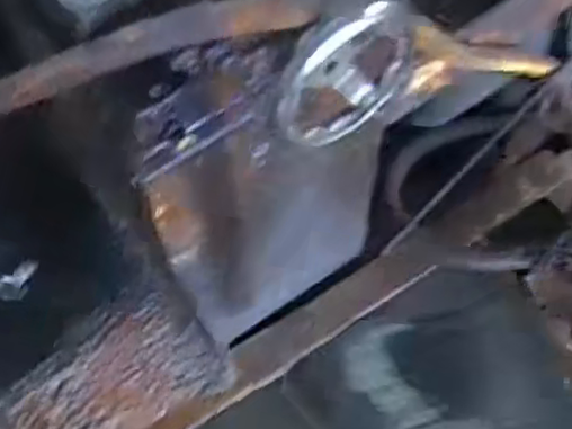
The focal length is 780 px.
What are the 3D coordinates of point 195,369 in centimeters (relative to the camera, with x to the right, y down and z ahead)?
(-9.2, 15.7, 77.8)

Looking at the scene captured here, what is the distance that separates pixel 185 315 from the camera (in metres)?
0.76

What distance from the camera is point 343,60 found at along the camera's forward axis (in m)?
0.53

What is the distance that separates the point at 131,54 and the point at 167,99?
1.69 inches

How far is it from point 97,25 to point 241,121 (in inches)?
5.42

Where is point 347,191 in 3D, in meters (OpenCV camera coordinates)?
(0.067, -0.024, 0.855)

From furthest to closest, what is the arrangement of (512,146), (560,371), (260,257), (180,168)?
(512,146) > (560,371) > (260,257) > (180,168)

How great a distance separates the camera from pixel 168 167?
592mm

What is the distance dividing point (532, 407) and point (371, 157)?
39.2 centimetres

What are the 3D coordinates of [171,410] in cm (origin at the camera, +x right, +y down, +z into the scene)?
(-11.7, 20.1, 78.8)

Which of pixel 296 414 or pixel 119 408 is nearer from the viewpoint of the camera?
pixel 119 408

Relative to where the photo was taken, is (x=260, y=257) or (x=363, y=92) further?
(x=260, y=257)

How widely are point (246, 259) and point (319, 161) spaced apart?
138 millimetres

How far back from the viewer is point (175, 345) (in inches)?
30.10

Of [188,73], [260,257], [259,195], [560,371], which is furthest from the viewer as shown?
[560,371]

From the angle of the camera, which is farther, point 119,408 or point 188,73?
point 119,408

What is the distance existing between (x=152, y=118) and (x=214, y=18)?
0.273 feet

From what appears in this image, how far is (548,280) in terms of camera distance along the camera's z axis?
1.00 meters

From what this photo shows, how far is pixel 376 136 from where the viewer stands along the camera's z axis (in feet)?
2.59

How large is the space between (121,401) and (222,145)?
30.3cm

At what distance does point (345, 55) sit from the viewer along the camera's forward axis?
0.53m

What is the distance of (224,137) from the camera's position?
613mm

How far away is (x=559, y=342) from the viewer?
971mm
